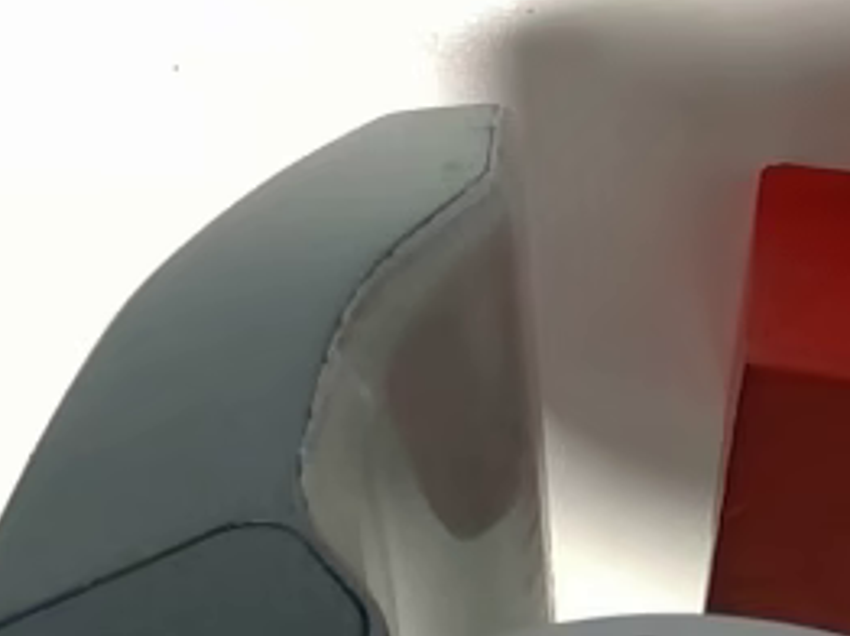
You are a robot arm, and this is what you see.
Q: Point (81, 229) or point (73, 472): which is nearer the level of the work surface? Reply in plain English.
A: Of point (81, 229) and point (73, 472), point (81, 229) is lower.
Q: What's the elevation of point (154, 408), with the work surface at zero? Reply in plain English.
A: Point (154, 408) is 7.6 centimeters above the work surface.
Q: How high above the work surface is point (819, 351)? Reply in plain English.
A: Point (819, 351) is 3.7 centimeters above the work surface.
